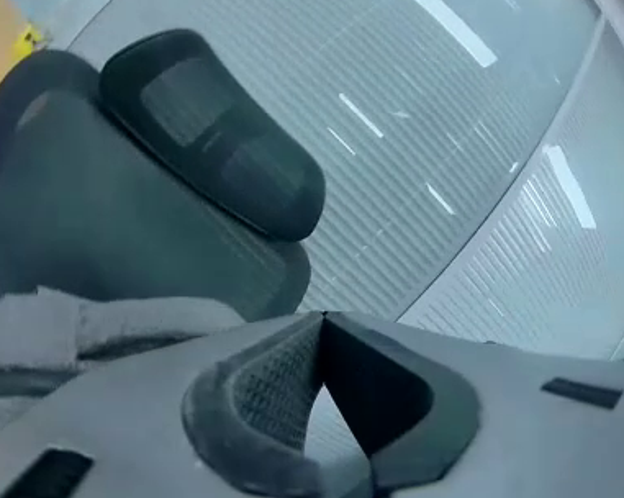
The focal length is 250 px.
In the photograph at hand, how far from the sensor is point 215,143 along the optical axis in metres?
0.29

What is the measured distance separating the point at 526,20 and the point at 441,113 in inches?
19.78

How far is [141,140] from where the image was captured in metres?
0.23

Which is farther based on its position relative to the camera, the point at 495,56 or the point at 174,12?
the point at 495,56

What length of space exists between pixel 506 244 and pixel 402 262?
0.920 feet

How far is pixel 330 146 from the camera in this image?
1.517 ft

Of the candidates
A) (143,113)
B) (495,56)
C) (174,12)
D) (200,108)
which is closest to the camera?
(143,113)

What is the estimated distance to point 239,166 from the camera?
12.51 inches

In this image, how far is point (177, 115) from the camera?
245mm

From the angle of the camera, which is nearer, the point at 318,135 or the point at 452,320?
the point at 318,135

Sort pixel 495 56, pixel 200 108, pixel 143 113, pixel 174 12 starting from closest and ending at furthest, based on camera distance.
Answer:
pixel 143 113
pixel 200 108
pixel 174 12
pixel 495 56

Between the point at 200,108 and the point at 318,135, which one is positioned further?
the point at 318,135

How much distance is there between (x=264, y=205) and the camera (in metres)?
0.35

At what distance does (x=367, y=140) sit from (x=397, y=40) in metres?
0.26

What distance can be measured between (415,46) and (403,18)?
0.08m

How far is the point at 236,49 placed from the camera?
0.40m

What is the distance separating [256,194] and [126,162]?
17.1cm

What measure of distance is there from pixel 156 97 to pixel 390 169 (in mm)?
433

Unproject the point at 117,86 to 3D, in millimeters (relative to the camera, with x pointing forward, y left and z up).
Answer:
(183, 210, 157)

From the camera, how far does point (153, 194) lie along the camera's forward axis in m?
0.26

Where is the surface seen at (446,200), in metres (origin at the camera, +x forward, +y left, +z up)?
(0.499, -0.299, 0.097)

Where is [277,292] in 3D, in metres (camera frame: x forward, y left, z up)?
(0.410, 0.056, -0.071)

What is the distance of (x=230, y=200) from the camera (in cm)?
32.1
